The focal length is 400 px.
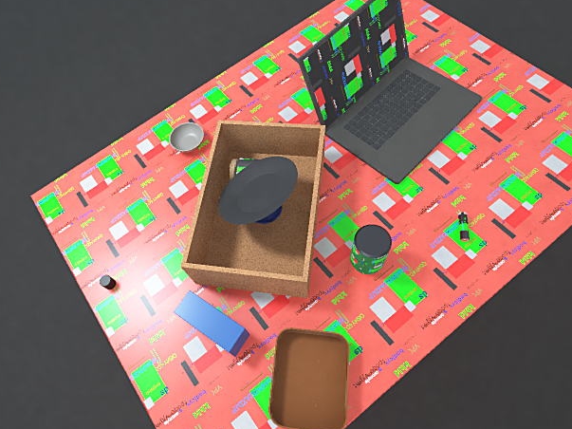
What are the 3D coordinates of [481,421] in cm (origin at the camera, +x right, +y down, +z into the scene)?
(64.8, 69.1, 138.8)

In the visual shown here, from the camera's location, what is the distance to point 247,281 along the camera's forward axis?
840mm

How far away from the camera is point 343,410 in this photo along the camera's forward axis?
2.576 ft

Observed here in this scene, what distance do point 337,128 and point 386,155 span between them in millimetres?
148

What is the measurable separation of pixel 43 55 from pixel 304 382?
254.5 cm

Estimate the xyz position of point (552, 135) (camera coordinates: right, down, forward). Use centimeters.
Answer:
(65.0, -19.4, 103.6)

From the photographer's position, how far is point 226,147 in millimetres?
1036

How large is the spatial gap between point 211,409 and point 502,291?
124.0cm

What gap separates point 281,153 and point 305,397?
583mm

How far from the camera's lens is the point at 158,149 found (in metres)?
1.103

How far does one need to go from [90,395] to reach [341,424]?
3.774ft

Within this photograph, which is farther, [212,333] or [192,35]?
[192,35]

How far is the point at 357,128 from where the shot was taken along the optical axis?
107.1cm

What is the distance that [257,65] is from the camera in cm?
121.9

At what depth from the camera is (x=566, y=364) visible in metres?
1.452

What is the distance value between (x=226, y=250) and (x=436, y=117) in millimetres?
638

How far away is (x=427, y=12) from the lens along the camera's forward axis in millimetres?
1262

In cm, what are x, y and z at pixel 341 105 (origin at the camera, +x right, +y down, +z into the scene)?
(14.2, -28.5, 107.1)

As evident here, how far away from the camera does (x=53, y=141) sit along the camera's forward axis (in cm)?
206.5
